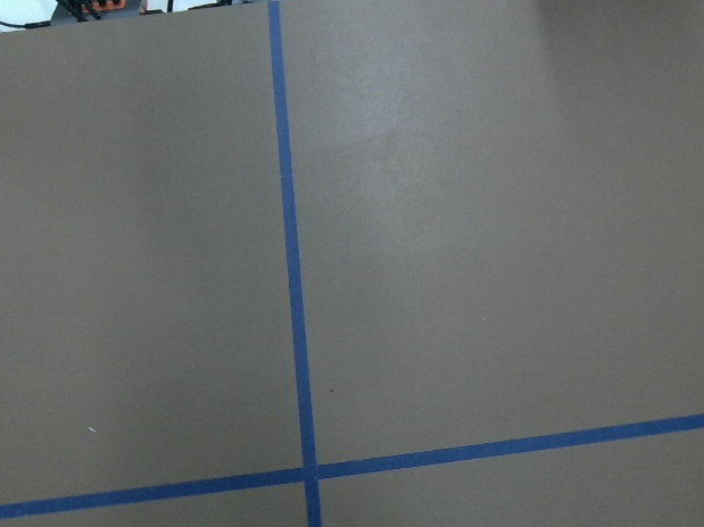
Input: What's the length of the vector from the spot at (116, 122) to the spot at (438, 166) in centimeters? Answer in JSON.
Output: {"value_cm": 27.7}
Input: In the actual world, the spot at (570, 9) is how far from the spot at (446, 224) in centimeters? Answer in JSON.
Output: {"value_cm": 23.3}
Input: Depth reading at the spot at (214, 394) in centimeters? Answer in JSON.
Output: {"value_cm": 40.3}
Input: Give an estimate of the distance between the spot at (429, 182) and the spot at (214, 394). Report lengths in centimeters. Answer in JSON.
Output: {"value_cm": 24.2}
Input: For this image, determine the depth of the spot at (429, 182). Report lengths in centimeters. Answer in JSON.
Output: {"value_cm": 43.7}
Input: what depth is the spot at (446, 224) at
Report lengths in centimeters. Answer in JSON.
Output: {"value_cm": 42.9}
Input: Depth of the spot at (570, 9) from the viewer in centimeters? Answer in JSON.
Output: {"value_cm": 46.8}
